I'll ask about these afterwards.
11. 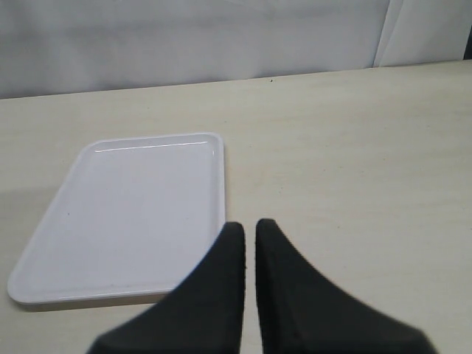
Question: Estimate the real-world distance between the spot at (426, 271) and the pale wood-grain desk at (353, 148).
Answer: 0.196 m

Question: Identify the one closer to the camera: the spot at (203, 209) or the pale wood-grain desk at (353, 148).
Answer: the spot at (203, 209)

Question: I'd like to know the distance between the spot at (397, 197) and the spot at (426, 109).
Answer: 0.226 m

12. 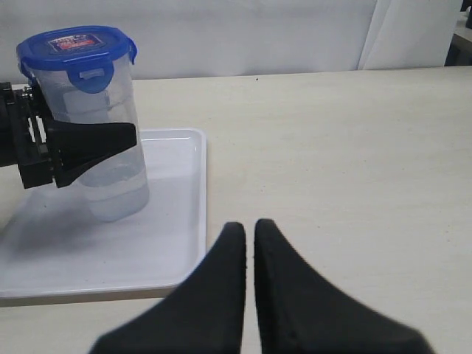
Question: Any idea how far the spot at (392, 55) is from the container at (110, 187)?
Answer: 0.575 m

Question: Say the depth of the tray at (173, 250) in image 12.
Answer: 0.348 m

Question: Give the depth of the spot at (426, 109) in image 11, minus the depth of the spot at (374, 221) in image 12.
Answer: 0.179 m

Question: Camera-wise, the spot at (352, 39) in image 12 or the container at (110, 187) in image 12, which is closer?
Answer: the container at (110, 187) in image 12

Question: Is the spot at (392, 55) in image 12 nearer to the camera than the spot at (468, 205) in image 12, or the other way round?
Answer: the spot at (468, 205) in image 12

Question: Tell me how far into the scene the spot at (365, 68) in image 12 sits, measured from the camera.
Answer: 0.703 m

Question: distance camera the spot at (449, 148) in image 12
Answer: 0.489 m

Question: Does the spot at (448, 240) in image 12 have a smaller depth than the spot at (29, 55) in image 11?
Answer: yep

